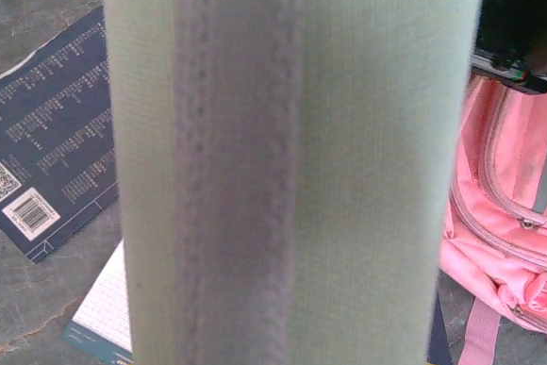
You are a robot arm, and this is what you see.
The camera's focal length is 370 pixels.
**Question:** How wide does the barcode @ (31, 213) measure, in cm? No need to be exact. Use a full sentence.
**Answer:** The real-world width of the barcode @ (31, 213) is close to 3 centimetres.

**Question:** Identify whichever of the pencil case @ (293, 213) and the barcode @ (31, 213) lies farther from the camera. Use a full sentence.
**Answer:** Given the pencil case @ (293, 213) and the barcode @ (31, 213), the farther one from the lens is the barcode.

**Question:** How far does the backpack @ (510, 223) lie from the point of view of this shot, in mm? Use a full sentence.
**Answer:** The distance between the lens and the backpack @ (510, 223) is 315 millimetres.

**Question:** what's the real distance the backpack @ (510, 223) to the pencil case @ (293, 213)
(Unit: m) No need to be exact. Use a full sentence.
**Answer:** Going straight from the backpack @ (510, 223) to the pencil case @ (293, 213) covers 0.34 metres.

